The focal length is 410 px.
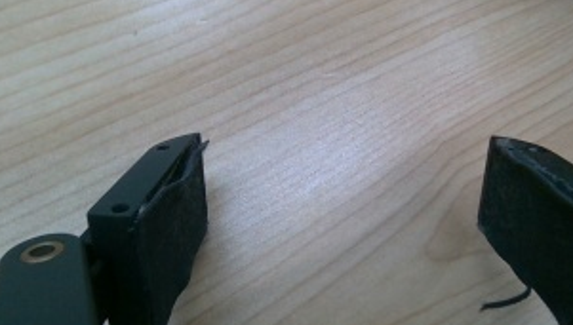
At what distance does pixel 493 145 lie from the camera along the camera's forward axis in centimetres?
8.7

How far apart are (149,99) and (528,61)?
12.2cm

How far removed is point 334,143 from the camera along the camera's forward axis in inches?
4.68

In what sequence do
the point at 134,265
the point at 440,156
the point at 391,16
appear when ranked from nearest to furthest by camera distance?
1. the point at 134,265
2. the point at 440,156
3. the point at 391,16

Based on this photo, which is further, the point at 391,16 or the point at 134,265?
the point at 391,16

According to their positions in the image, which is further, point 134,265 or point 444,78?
point 444,78

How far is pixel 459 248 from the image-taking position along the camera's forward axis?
108mm

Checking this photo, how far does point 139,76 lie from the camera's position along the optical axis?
0.411ft

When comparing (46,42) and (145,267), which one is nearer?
(145,267)

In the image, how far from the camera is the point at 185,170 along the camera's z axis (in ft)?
0.271

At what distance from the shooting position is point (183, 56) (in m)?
0.129

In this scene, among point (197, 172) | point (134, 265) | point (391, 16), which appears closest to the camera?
point (134, 265)

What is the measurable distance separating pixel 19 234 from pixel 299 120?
7.9cm

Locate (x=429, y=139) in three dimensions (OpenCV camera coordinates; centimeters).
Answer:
(4.2, -0.7, 12.0)

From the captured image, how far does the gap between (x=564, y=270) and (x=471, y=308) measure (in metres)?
0.039

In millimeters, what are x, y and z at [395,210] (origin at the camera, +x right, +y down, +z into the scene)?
(30, 13, 111)

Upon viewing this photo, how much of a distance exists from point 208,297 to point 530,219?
7.3 cm

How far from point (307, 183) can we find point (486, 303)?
55 millimetres

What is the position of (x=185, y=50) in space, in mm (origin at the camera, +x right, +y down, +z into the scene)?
(-31, -35, 130)

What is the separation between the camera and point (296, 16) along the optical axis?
137mm

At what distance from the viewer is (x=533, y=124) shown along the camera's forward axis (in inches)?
4.87

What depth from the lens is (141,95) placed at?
12.3 cm
